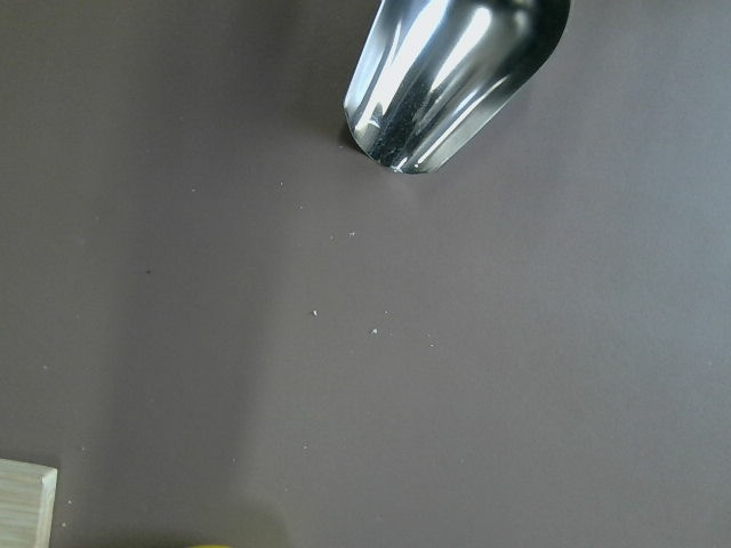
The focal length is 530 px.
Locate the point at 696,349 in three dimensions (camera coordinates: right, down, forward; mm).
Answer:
(216, 51, 345)

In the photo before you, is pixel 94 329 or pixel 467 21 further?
pixel 94 329

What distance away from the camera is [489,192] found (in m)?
0.33

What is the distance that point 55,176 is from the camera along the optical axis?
1.061 feet

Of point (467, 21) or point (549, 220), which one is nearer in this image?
point (467, 21)

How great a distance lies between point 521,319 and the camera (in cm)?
33.9

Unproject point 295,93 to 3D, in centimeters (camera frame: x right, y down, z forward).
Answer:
(-4.4, -11.0, 32.5)

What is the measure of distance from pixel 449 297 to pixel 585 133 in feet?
0.44

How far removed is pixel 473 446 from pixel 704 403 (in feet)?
0.51

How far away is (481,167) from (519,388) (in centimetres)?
14.4

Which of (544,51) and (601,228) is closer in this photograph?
(544,51)

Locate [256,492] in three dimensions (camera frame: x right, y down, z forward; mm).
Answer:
(-71, 143, 342)

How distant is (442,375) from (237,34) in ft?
0.81

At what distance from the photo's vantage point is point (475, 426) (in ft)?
1.12

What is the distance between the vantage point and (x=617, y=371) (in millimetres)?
344

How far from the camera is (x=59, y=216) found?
1.067 feet

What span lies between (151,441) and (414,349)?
178 millimetres

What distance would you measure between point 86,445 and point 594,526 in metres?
0.34

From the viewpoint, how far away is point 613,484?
13.74 inches

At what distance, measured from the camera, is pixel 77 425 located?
1.098ft

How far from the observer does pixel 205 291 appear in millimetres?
331
